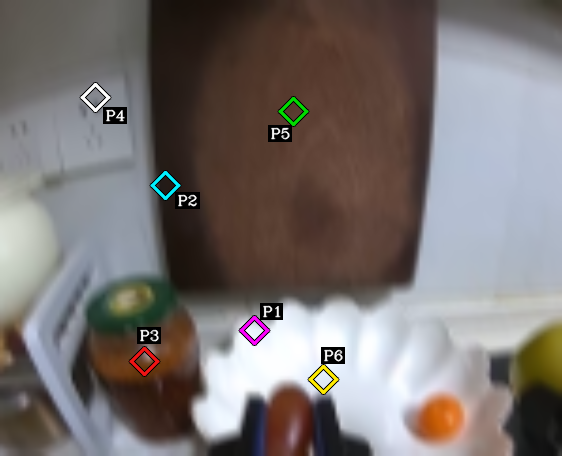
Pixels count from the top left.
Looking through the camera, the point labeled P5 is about 33.7 centimetres away.
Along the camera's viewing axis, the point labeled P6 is 38.2 centimetres out.
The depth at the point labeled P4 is 33.8 centimetres.
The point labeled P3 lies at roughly 27.0 centimetres from the camera.
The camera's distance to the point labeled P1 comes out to 38.3 centimetres.
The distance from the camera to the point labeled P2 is 35.4 centimetres.
